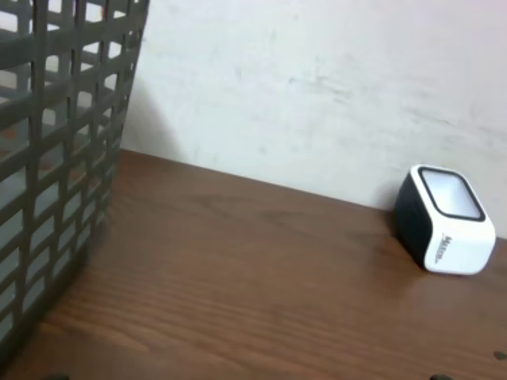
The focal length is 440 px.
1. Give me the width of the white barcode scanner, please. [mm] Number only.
117
